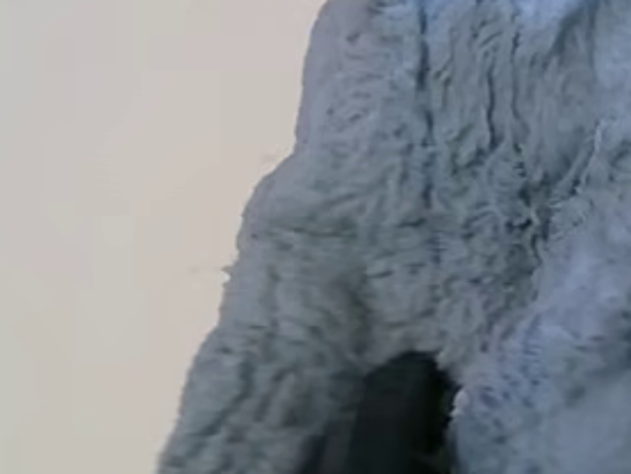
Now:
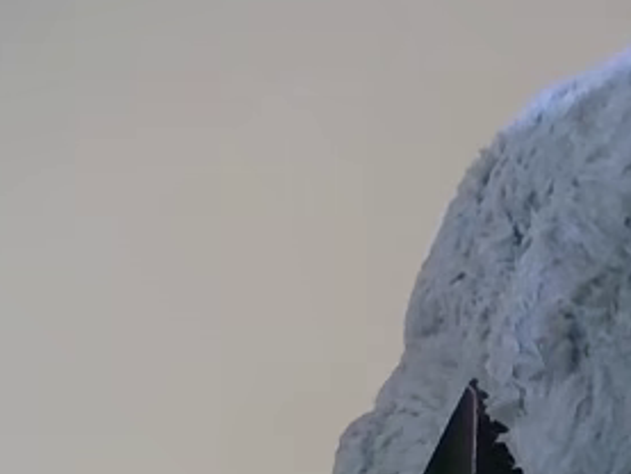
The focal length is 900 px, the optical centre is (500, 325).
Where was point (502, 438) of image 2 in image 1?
on the gripper
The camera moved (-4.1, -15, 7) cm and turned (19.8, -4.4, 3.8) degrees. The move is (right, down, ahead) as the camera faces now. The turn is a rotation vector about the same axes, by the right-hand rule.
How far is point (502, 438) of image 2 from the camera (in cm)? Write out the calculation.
Match in image 1: it moves with the camera, so can't triangulate
Depth ≈ 9.6 cm
